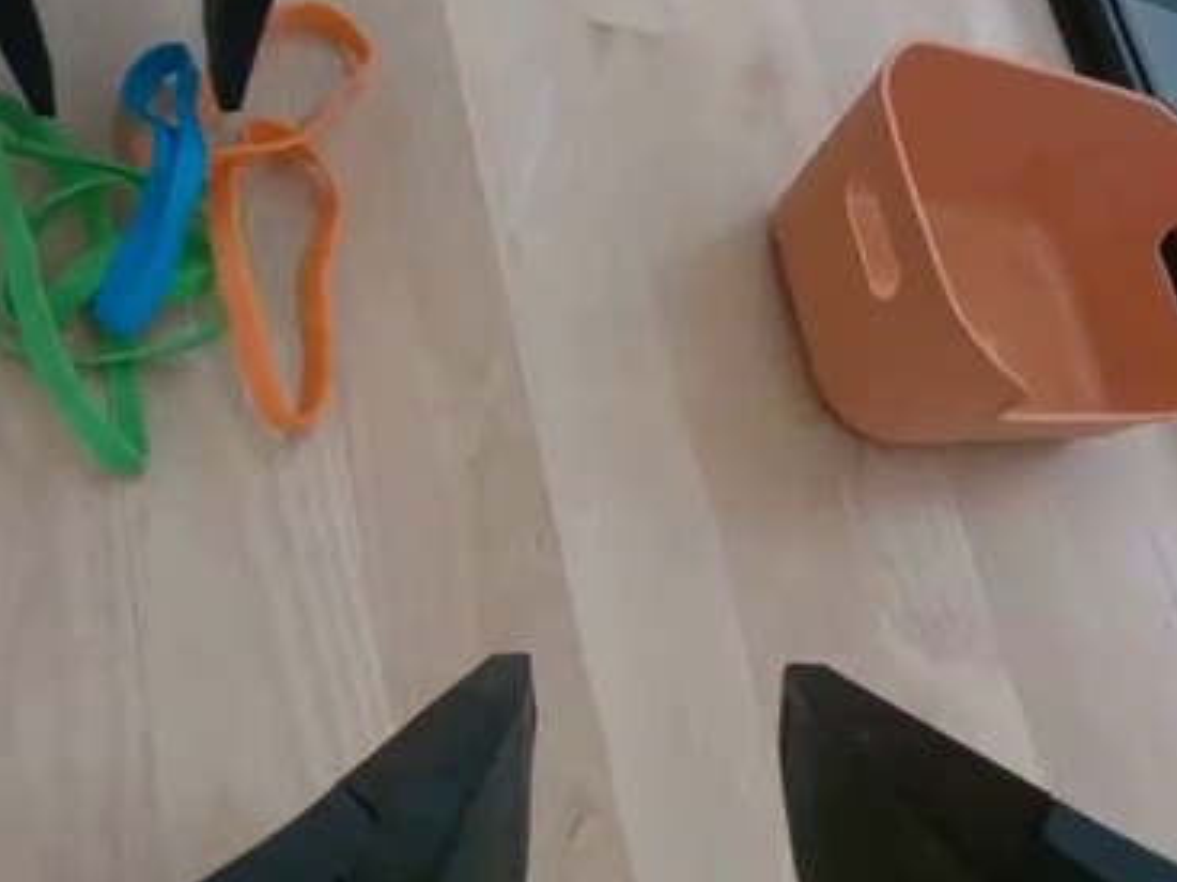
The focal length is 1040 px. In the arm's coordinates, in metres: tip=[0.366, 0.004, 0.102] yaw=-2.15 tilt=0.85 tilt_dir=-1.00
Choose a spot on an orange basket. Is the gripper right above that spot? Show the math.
Orange basket: at (1027, 242)
Going straight down, the gripper lands at: (376, 812)
Offset right in the picture ≈ 0.222 m
Offset up in the picture ≈ 0.209 m
Picture right, in the arm's axes = (cos(yaw), sin(yaw)) = (cos(-2.15), sin(-2.15)) = (-0.547, -0.837)
Picture up, in the arm's axes = (-sin(yaw), cos(yaw)) = (0.837, -0.547)
Move = offset right * picture right + offset up * picture up = 0.222 * (-0.547, -0.837) + 0.209 * (0.837, -0.547) = (0.053, -0.300) m
Goal = tip + move = (0.366, 0.004) + (0.053, -0.300) = (0.419, -0.296) m
Length of the move = sqrt(0.053^2 + (-0.300)^2) = 0.305 m
Lined up (within 0.02 m)? 0.305 >= 0.02, so no
